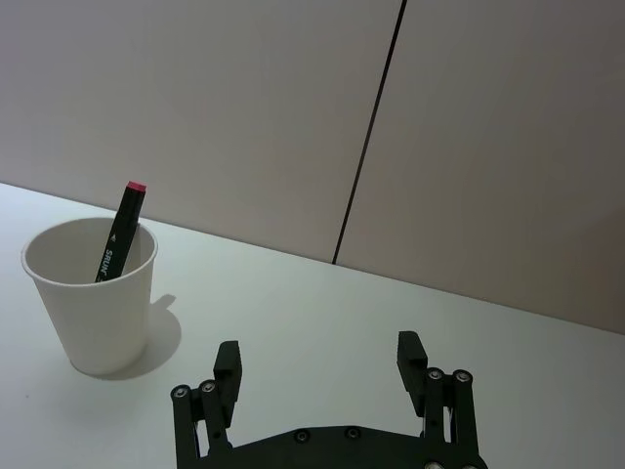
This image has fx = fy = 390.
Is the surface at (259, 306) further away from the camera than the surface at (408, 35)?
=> Yes
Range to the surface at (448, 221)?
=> Approx. 46.6 cm
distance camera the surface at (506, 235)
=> Approx. 46.4 cm
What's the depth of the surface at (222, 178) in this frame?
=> Approx. 48.3 cm
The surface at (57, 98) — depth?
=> Approx. 45.8 cm
